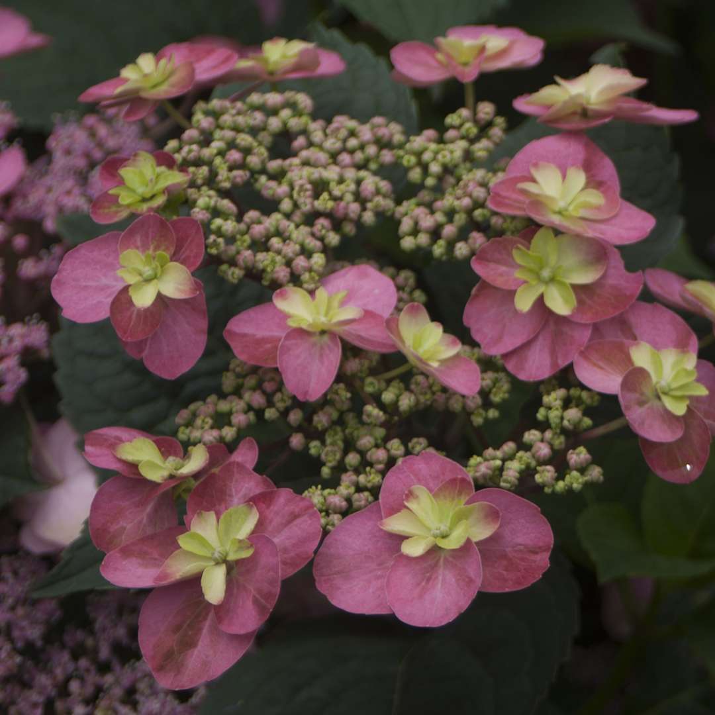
Prompt: The dark green leaf at pixel 128,379 and the pink sterile floret at pixel 214,573: which is further from the camera?
1: the pink sterile floret
2: the dark green leaf
Response: 2

Prompt: The hydrangea bloom at pixel 431,546 and the cluster of unopened bud at pixel 283,184: which is further from the camera?
1: the hydrangea bloom
2: the cluster of unopened bud
Response: 2

Prompt: how wide would u say the pink flower petal at pixel 186,637 is
Round it.
Response: 2 centimetres

Prompt: Give an estimate of the overall length of the hydrangea bloom at pixel 431,546.
1: 6 centimetres
2: 4 centimetres
3: 3 centimetres
4: 2 centimetres
Response: 2

